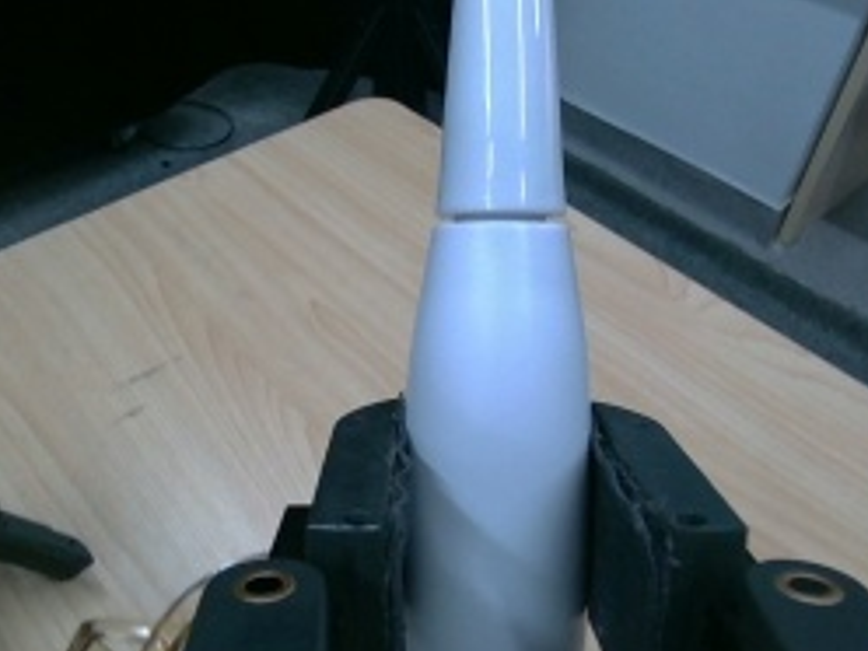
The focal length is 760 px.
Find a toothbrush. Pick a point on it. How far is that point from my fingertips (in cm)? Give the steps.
Where the fingertips would meet: pixel (489, 460), depth ≈ 11.2 cm
Toothbrush: pixel (495, 432), depth ≈ 8.8 cm
Forward = object depth − fingertip depth = 8.8 − 11.2 = -2.4 cm
Right of the fingertips ≈ -0.1 cm
Down from the fingertips ≈ -0.5 cm
Straight-line distance = √(forward² + right² + down²) = √((-2.4)² + (-0.1)² + (-0.5)²) = 2.5 cm
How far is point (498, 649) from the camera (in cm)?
9.1
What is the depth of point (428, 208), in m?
0.493
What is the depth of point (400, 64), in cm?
151.4
